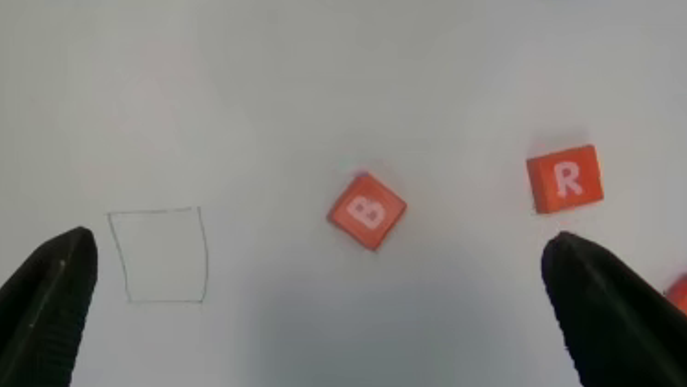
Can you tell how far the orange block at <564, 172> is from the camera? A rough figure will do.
30 centimeters.
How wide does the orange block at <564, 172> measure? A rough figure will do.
3 centimeters.
